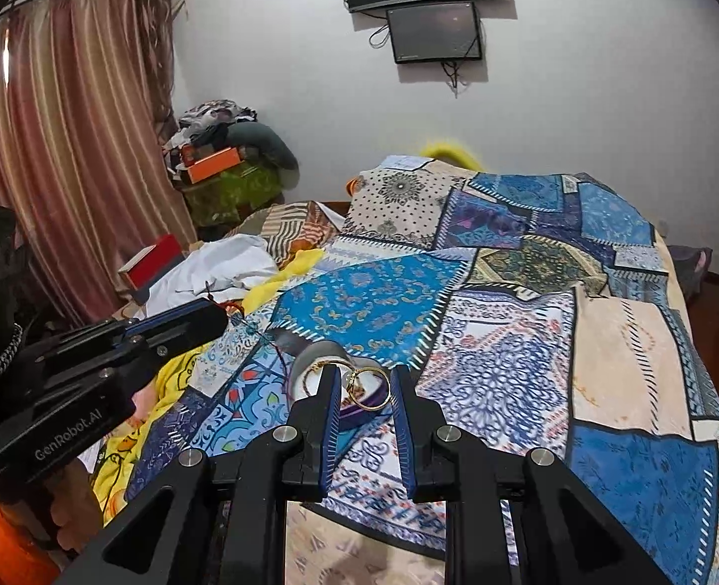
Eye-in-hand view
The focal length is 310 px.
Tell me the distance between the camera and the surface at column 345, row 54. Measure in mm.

1210

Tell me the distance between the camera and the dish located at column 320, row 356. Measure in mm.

330

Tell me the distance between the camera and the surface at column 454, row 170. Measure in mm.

781

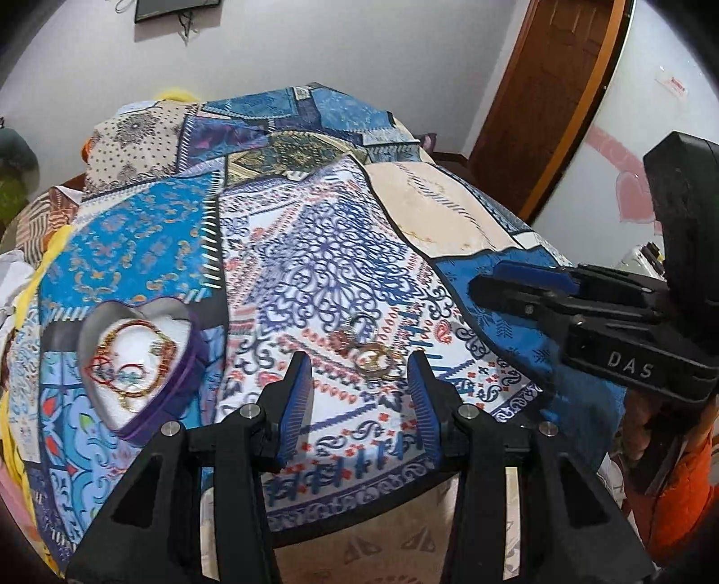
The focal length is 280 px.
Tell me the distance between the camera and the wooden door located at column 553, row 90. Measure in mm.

1073

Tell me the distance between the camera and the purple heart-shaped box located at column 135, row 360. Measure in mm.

131

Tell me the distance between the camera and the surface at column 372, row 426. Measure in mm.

122

